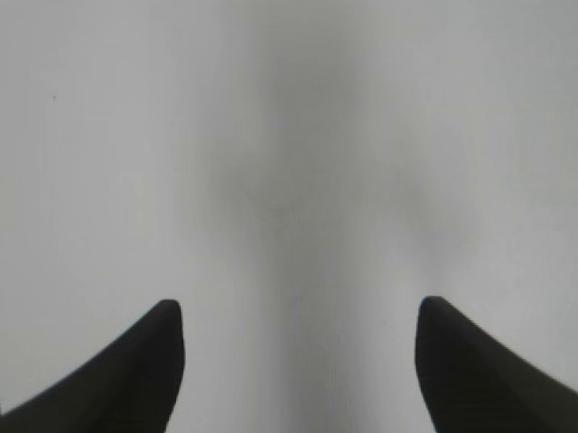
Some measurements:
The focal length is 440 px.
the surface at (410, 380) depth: 0.253 m
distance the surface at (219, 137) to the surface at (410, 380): 0.182 m
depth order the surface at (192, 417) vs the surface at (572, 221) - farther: the surface at (192, 417)
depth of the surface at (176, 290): 0.287 m
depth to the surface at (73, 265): 0.305 m
